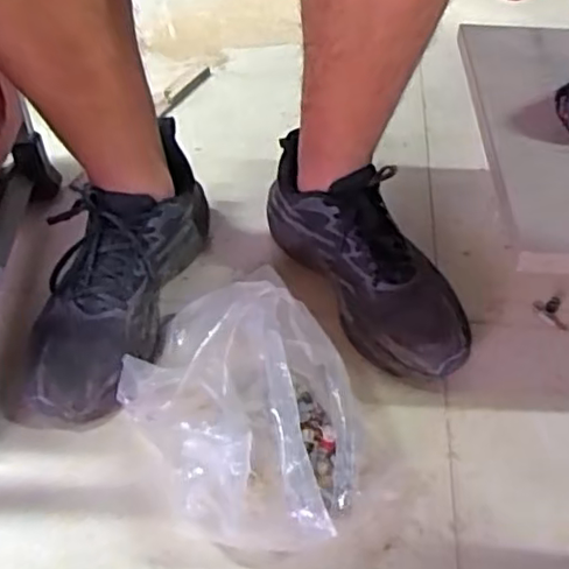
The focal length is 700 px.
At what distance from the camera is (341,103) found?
1.863ft

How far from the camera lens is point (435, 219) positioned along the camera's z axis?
794 mm

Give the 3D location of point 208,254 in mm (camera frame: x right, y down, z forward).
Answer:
(-81, -32, 753)

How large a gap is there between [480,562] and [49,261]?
524 mm

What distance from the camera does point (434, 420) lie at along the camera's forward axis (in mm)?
607

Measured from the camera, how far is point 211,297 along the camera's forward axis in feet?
2.10

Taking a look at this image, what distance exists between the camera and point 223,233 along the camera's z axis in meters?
0.78

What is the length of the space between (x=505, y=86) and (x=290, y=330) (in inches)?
10.86

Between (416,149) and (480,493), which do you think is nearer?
(480,493)

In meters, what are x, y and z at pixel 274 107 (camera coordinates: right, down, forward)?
(-0.014, -0.247, 0.968)

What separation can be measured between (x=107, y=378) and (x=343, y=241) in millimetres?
237

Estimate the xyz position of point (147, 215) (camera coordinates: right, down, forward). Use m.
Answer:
(-0.118, -0.060, 0.610)

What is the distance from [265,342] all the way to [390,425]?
135 millimetres

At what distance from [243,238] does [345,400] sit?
0.30m

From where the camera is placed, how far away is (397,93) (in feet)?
1.86

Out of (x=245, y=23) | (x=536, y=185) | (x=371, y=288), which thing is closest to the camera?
(x=536, y=185)

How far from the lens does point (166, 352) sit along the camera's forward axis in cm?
65.5

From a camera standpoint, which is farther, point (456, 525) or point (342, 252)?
point (342, 252)

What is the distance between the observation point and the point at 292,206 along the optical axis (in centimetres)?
68.0

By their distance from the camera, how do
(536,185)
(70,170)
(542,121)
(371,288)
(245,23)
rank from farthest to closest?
1. (245,23)
2. (70,170)
3. (371,288)
4. (542,121)
5. (536,185)

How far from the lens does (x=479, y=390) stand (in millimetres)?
634

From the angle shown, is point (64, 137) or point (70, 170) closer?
point (64, 137)

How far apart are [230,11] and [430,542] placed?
0.92m
